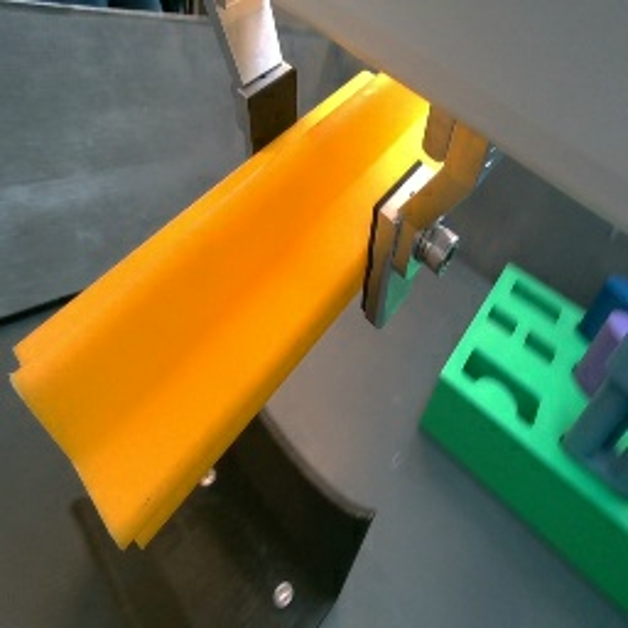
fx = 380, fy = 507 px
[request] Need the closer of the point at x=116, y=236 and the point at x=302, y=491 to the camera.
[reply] The point at x=302, y=491 is closest.
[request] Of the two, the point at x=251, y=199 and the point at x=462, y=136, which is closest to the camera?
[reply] The point at x=462, y=136, by the look of it.
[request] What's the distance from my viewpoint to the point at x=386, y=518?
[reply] Around 28cm.
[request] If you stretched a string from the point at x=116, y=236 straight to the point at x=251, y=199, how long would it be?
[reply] I'd say 31cm.
